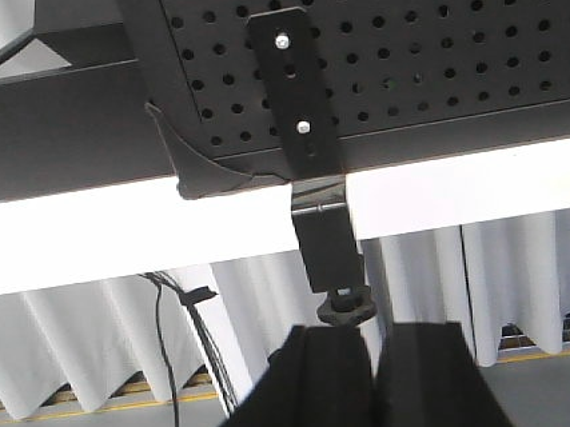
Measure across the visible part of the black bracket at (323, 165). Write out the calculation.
True size ≈ 2.8 cm
Edge pixels: (293, 173), (342, 161)
Size in pixels = √((342 − 293)² + (173 − 161)²) = 50 px
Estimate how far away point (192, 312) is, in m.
0.734
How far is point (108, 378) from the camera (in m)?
1.444
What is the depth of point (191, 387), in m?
1.435
